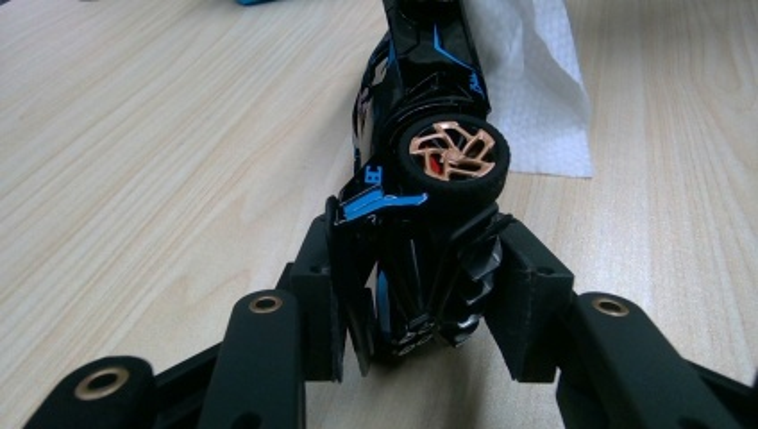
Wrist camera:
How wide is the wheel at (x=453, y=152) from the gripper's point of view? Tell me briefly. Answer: The wheel at (x=453, y=152): about 0.021 m.
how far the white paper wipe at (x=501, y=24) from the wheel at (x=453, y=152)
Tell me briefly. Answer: That's roughly 0.052 m.
